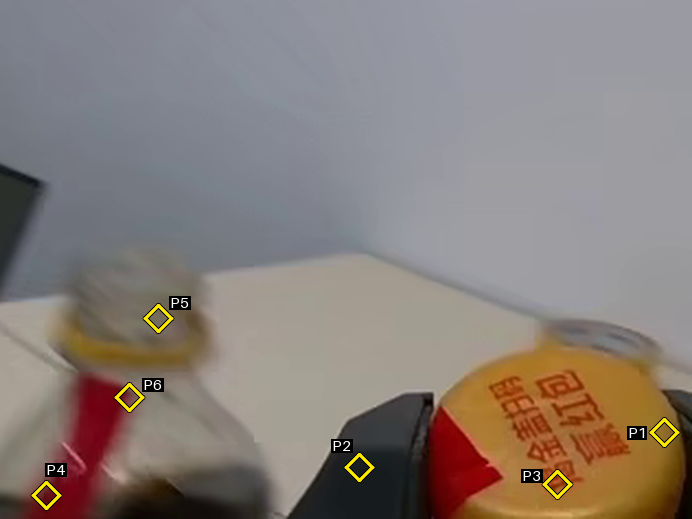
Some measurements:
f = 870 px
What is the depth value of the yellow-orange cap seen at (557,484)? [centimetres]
I'd estimate 8.0cm.
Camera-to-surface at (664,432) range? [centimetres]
Close to 8.3cm.
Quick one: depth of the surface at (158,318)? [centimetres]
Roughly 18.4cm from the viewpoint.
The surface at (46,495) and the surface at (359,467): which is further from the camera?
Probably the surface at (46,495).
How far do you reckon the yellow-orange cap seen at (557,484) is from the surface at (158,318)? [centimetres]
Around 12.0cm, point to point.
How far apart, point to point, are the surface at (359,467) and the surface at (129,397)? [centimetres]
Estimated: 11.7cm.
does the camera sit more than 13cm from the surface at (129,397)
yes
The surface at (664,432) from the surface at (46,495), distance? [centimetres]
About 13.3cm.
